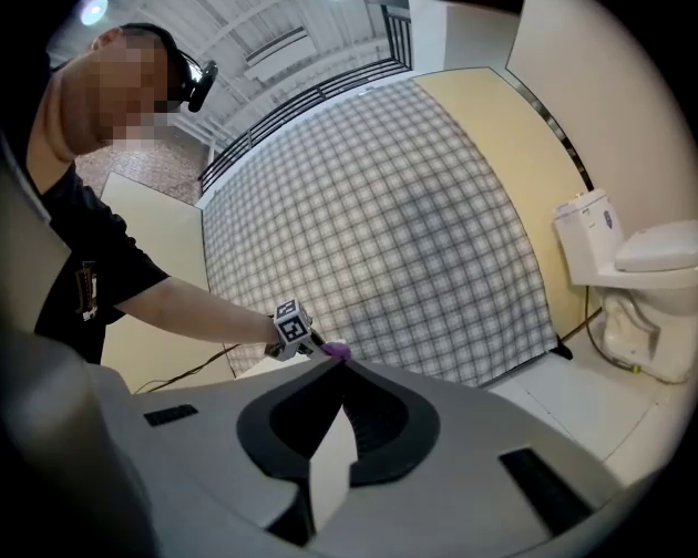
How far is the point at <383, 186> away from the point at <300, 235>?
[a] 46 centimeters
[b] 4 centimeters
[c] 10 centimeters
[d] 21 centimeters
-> [a] 46 centimeters
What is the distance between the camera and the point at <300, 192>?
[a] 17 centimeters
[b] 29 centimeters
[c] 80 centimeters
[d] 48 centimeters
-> [c] 80 centimeters
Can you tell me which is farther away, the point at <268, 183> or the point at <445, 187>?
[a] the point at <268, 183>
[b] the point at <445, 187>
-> [a] the point at <268, 183>
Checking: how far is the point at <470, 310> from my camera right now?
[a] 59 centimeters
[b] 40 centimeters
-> [a] 59 centimeters
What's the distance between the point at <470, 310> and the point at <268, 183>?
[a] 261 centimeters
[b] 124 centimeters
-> [b] 124 centimeters
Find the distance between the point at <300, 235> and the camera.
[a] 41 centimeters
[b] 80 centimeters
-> [b] 80 centimeters
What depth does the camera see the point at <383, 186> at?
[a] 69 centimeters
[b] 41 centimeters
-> [a] 69 centimeters
